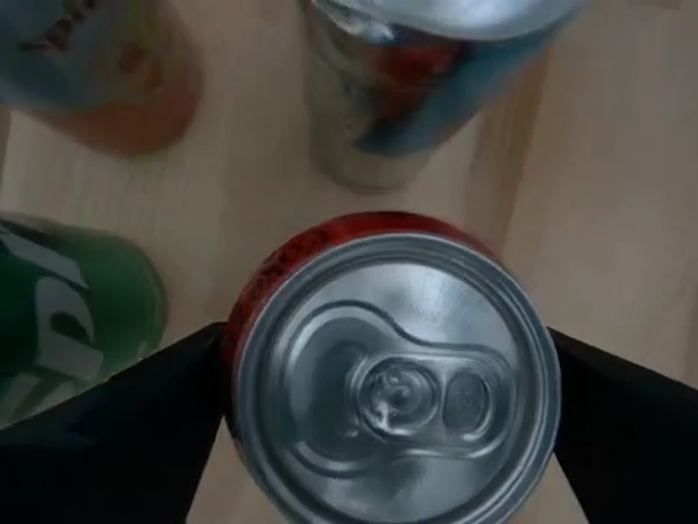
Order point (112, 153) and the green can located at (3, 335) by distance to the camera: which is closest?
A) the green can located at (3, 335) B) point (112, 153)
Answer: A) the green can located at (3, 335)
Can you see whether point (468, 203) or point (135, 384) is farther from the camera?
A) point (468, 203) B) point (135, 384)
Answer: A) point (468, 203)
Estimate the extra distance from the camera to point (573, 96) compared with point (372, 428).
A) 93 millimeters B) 169 millimeters
Answer: B) 169 millimeters
Please report the distance between the lens and point (407, 348).
A) 81 millimeters B) 116 millimeters
Answer: A) 81 millimeters
